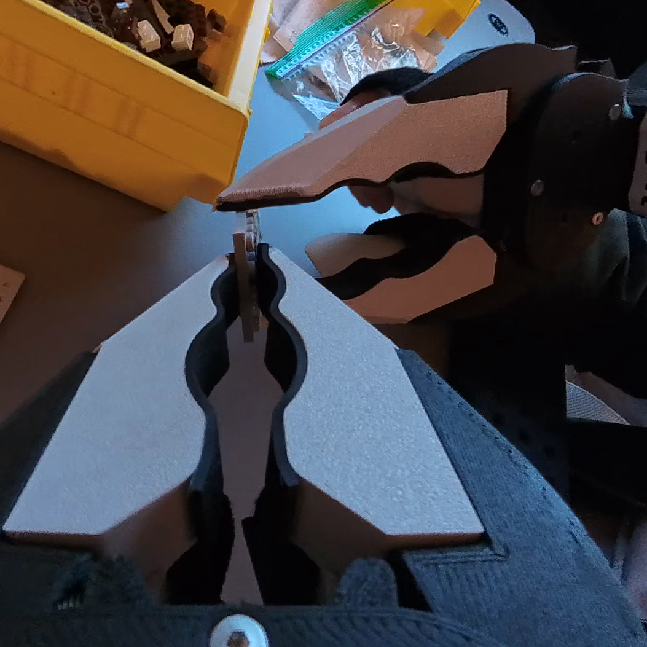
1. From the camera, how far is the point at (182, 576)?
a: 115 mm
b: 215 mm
b: 215 mm
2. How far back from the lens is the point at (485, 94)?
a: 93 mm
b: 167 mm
b: 167 mm
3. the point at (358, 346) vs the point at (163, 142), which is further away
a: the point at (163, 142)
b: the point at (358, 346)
a: the point at (163, 142)
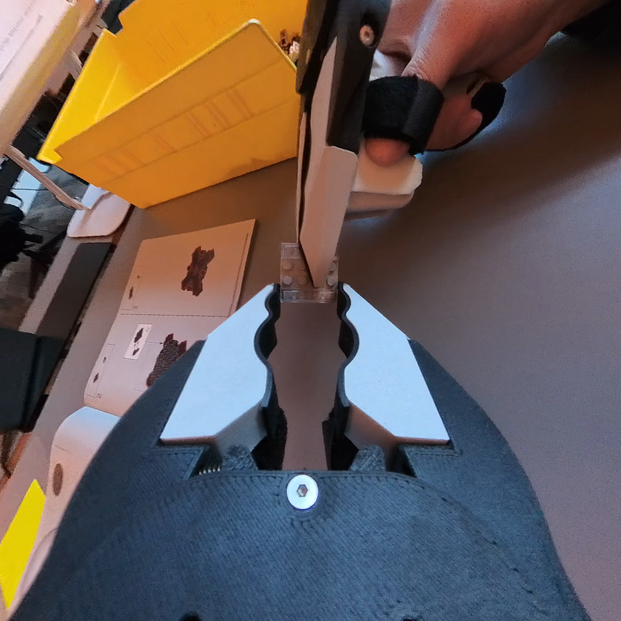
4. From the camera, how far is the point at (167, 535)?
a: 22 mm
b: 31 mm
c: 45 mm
c: 45 mm
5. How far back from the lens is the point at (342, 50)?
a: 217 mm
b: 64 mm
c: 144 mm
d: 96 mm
d: 96 mm
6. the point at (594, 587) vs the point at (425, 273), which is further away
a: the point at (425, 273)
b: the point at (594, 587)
a: the point at (425, 273)
